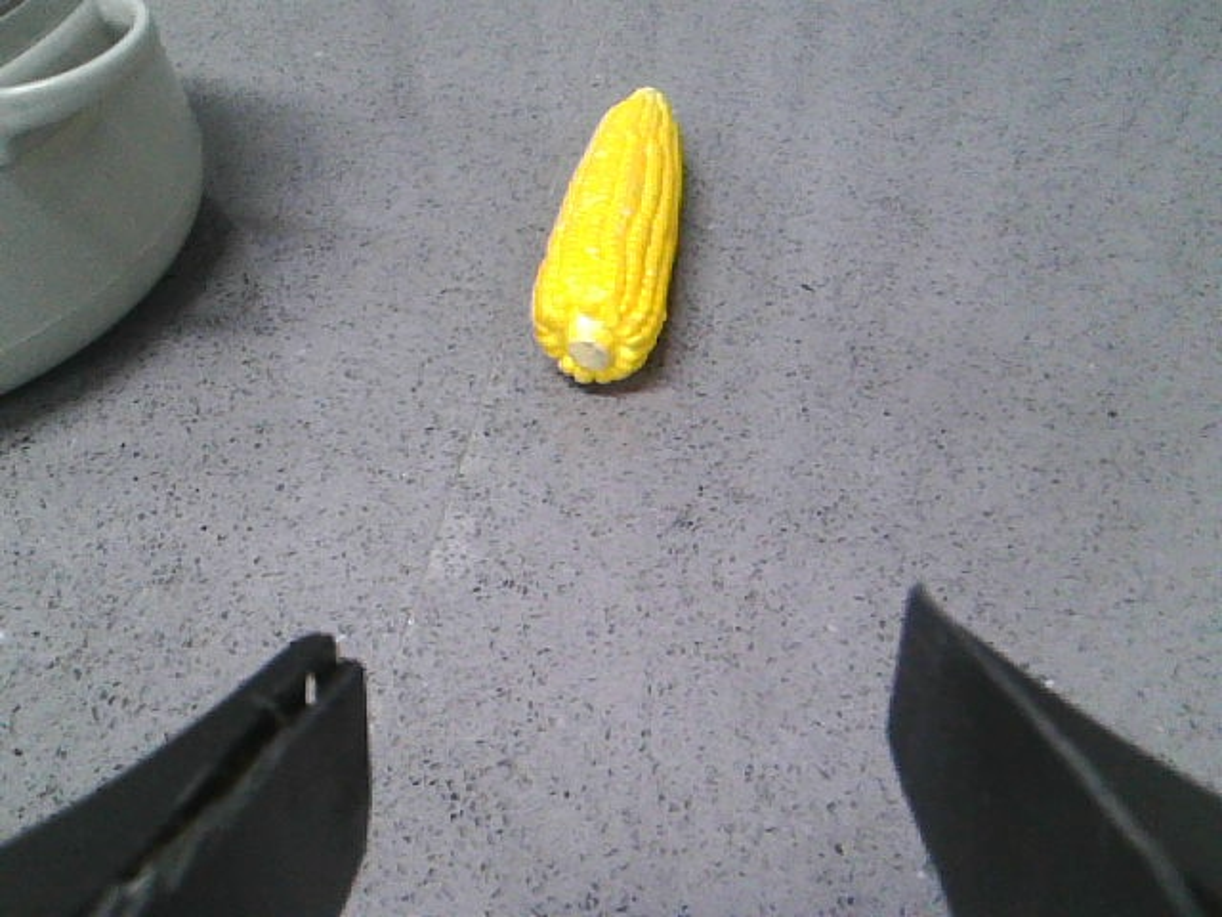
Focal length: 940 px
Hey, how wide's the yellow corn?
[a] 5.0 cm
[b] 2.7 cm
[a]
